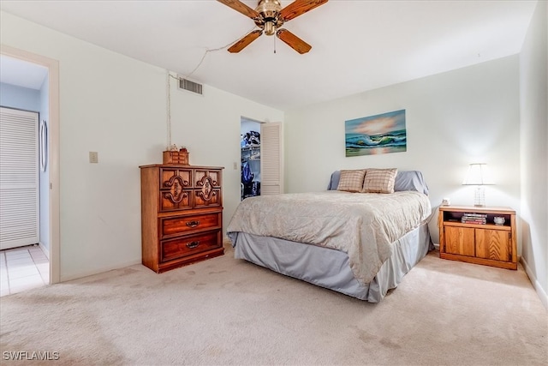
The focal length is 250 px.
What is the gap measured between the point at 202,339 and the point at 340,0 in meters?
2.63

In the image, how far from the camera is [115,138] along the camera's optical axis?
2.76 meters

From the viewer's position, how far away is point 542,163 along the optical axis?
1935mm

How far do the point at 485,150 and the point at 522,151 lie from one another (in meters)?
0.36

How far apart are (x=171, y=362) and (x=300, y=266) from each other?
1279 mm

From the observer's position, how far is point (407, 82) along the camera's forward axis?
11.9ft

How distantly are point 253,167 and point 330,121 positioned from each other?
2047 mm

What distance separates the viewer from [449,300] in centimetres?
194

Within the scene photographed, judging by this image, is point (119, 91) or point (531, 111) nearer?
point (531, 111)

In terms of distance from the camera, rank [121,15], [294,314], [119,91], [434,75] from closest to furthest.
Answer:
1. [294,314]
2. [121,15]
3. [119,91]
4. [434,75]

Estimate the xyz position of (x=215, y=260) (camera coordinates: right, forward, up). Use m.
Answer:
(-0.72, 3.03, -0.95)

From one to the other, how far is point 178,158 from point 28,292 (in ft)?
6.00

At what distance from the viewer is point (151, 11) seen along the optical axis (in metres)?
2.09

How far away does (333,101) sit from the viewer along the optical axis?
442cm

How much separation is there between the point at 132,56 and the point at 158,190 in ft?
5.31

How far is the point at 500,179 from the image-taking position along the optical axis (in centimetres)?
297

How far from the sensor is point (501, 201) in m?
2.97

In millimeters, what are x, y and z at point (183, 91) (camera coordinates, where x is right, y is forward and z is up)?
(-1248, 3393, 1266)

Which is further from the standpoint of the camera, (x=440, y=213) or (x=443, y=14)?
(x=440, y=213)

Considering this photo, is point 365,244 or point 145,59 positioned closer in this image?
point 365,244

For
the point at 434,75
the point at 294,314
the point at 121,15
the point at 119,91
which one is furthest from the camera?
the point at 434,75

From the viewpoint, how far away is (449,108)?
130 inches

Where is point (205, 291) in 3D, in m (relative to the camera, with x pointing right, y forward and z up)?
(-0.60, 2.15, -0.95)
